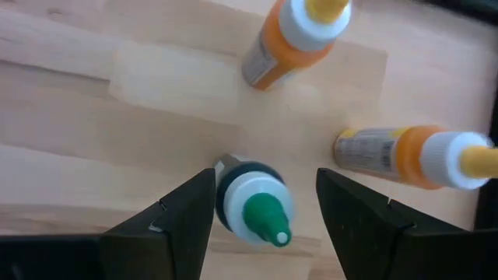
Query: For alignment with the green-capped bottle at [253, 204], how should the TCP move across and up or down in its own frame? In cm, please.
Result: left by 0.8 centimeters, down by 0.4 centimeters
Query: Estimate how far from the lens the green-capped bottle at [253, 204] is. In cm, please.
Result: 10.0 centimeters
